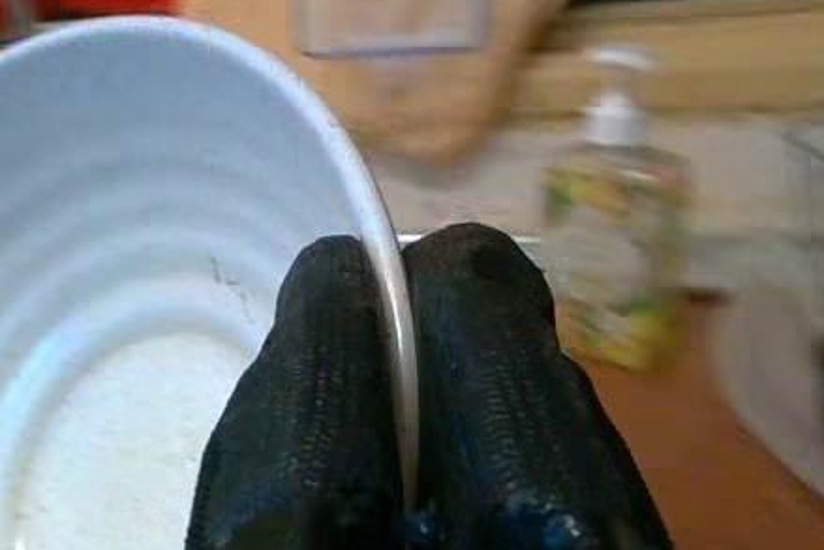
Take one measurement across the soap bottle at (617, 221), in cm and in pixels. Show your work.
True size ≈ 18.1 cm
Edges: (617, 47), (617, 363)
Size in the image = 363 - 47 = 316 px
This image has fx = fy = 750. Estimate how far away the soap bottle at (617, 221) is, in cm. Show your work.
Distance from the camera = focal length · true size / size in the image = 750 · 18.1 / 316 = 43.0 cm
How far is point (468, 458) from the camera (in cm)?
6.0
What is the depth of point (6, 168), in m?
0.166
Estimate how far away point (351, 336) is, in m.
0.070
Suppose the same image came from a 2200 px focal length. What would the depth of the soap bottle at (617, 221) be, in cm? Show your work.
Distance from the camera = focal length · true size / size in the image = 2200 · 18.1 / 316 = 126.0 cm
